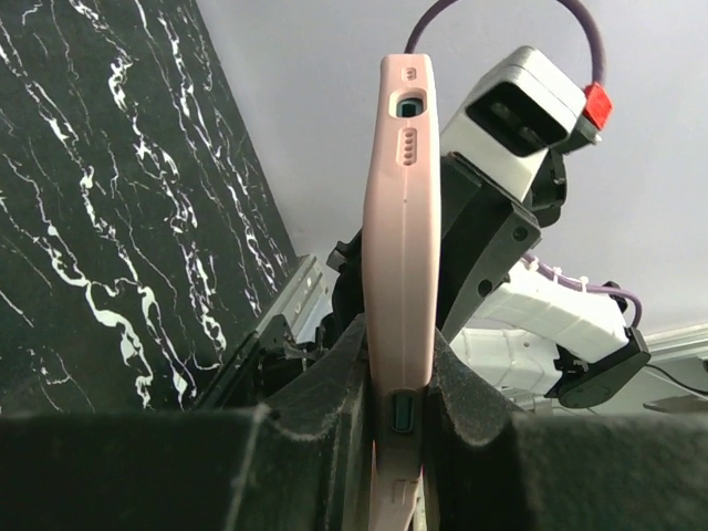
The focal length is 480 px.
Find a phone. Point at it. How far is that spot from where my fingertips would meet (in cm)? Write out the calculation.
Where the fingertips would meet: at (396, 327), depth: about 14.9 cm
Phone: at (401, 237), depth: about 8.1 cm
Forward = object depth - fingertip depth = 8.1 - 14.9 = -6.8 cm
Right of the fingertips: about 0.2 cm
Down from the fingertips: about -2.3 cm
Straight-line distance = sqrt(forward^2 + right^2 + down^2) = sqrt((-6.8)^2 + 0.2^2 + (-2.3)^2) = 7.2 cm
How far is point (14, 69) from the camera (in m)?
0.32
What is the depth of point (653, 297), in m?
0.77
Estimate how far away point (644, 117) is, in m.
0.66
